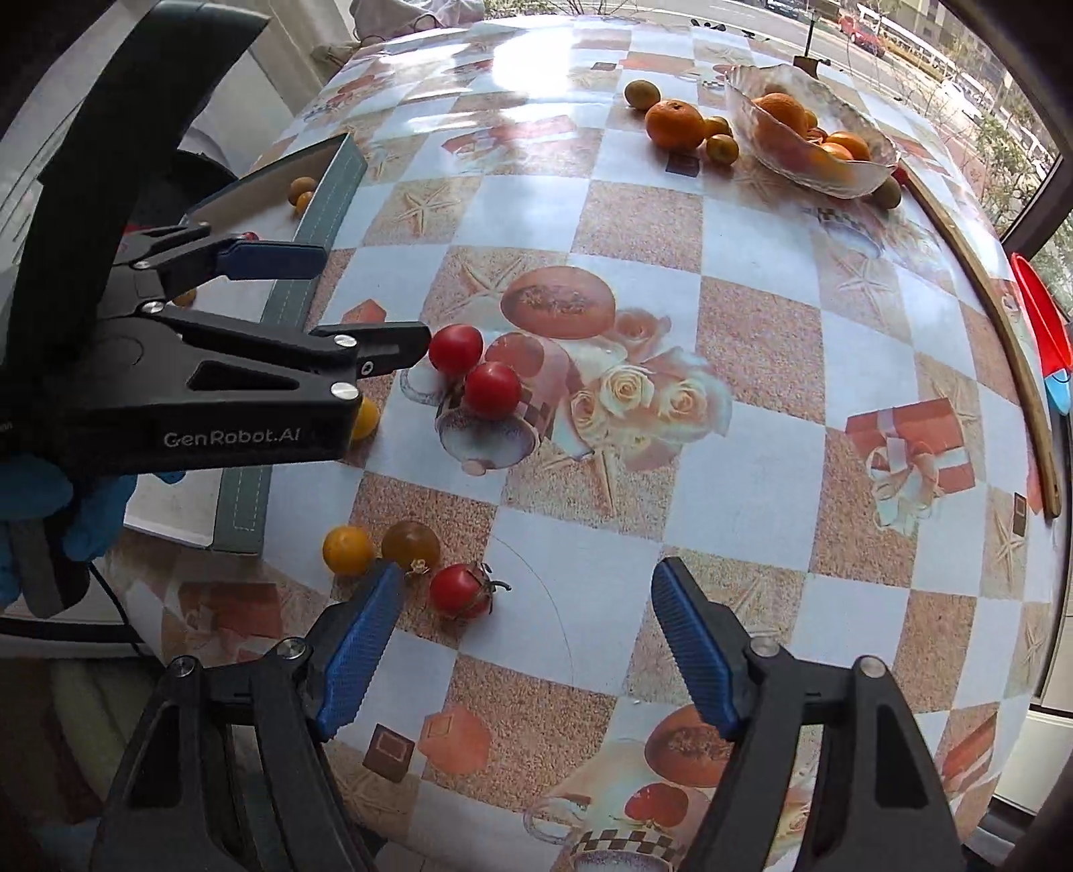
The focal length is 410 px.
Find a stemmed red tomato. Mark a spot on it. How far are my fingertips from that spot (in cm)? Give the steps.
Where the fingertips would meet: pixel (529, 572), depth ≈ 12.9 cm
Stemmed red tomato: pixel (461, 591), depth ≈ 13.9 cm
Forward = object depth - fingertip depth = 13.9 - 12.9 = 1.0 cm
Right of the fingertips ≈ -2.4 cm
Down from the fingertips ≈ 1.0 cm
Distance = √(forward² + right² + down²) = √(1.0² + (-2.4)² + 1.0²) = 2.8 cm
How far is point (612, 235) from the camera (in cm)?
18.6
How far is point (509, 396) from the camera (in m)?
0.16
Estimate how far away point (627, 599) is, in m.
0.15
